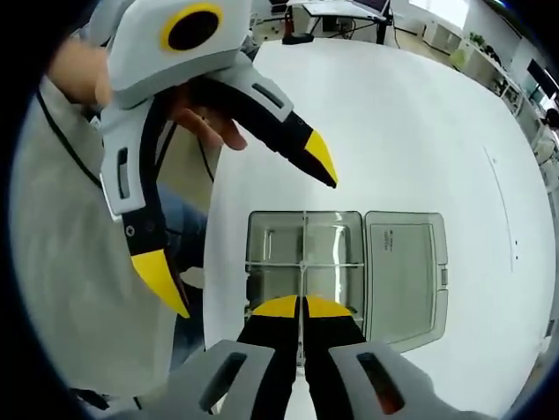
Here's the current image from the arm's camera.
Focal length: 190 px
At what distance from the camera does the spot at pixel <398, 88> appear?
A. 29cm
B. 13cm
A
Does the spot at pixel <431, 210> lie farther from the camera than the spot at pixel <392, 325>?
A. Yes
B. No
A
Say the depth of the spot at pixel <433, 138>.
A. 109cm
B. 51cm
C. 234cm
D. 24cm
D
